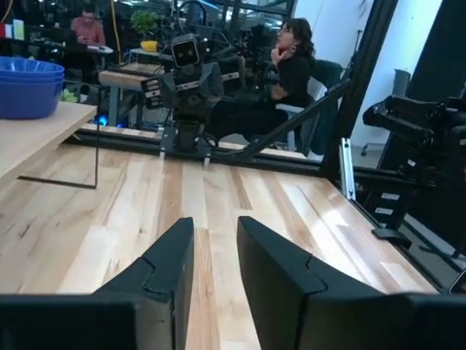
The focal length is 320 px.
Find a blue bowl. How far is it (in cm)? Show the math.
Location: (5, 100)
Endpoints: (15, 119), (17, 82)
Apparent size = √((17 - 15)² + (119 - 82)²) = 37 px
True size ≈ 4.6 cm
Distance = focal length · true size / apparent size = 320 · 4.6 / 37 = 39.8 cm
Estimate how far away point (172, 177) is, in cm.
66.9
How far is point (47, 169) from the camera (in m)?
0.617
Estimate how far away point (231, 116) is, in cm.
226.1
